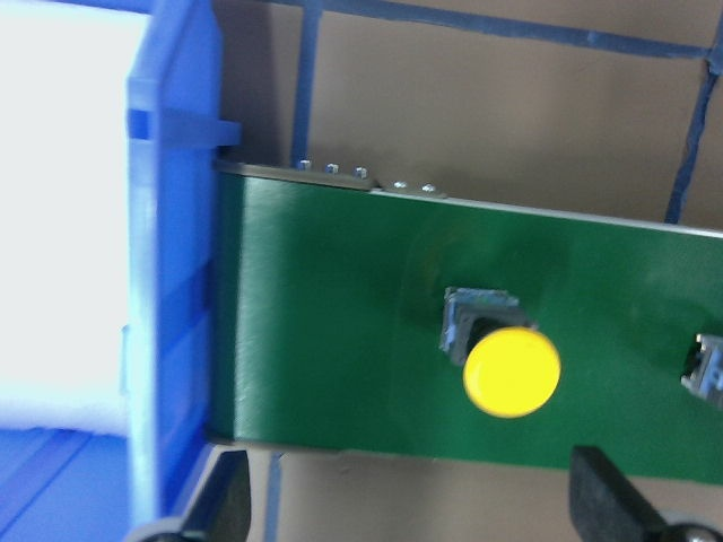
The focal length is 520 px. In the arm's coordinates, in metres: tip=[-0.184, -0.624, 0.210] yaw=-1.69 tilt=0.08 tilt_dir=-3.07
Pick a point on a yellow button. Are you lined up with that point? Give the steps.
Yellow button: pixel (513, 366)
Going straight down, the gripper lands at: (385, 335)
Offset right in the picture ≈ 0.050 m
Offset up in the picture ≈ 0.007 m, ignoring height (the point only appears below the landing spot because of the viewpoint)
Picture right, in the arm's axes = (cos(yaw), sin(yaw)) = (cos(-1.69), sin(-1.69)) = (-0.119, -0.993)
Picture up, in the arm's axes = (-sin(yaw), cos(yaw)) = (0.993, -0.119)
Move = offset right × picture right + offset up × picture up = 0.050 × (-0.119, -0.993) + 0.007 × (0.993, -0.119) = (0.001, -0.050) m
Goal = tip + move = (-0.184, -0.624) + (0.001, -0.050) = (-0.183, -0.674) m
Length of the move = √(0.001² + (-0.050)²) = 0.050 m
Lined up (within 0.02 m)? 0.050 ≥ 0.02, so no
